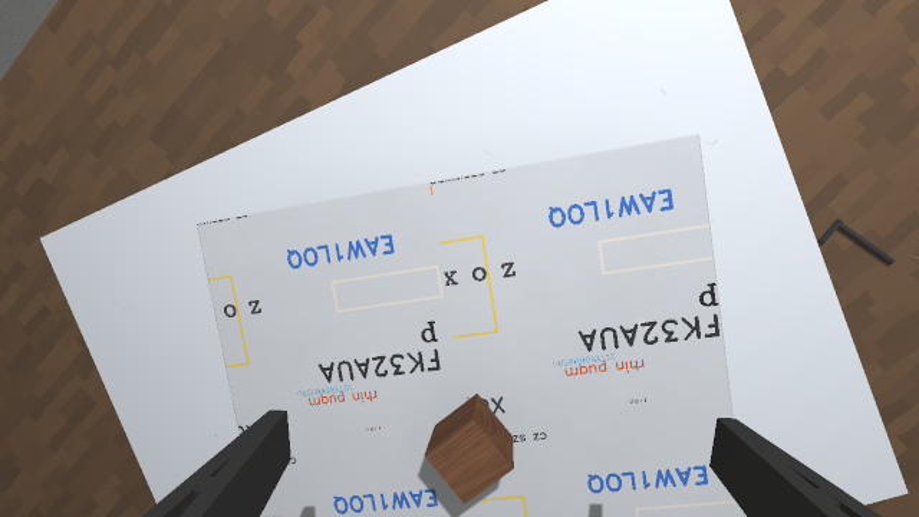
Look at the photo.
Is the spot at pixel <414, 239> higher or lower than the gripper's aim point in the wrist camera, and by what distance? Answer in cm.
Answer: 3.4 up
State the gripper-frame displacement from the fingertips to the block @ <471, 448>. Answer in cm.
Answer: 0.6 left, 4.0 down and 5.0 forward
How much lateral travel brings the tool tip in line with the hex key? Answer in cm.
Answer: 20.9 right
Work out how much the end effector should move sideways and vertically to point at the spot at pixel <0, 503>. Answer in cm.
Answer: 35.5 left and 18.2 down
In this image, is the box @ <493, 316> less than 20 cm from the tips of the fingers?
Answer: Yes.
What about the spot at pixel <385, 425>, within 4.9 cm of the jaw tips?
Answer: No.
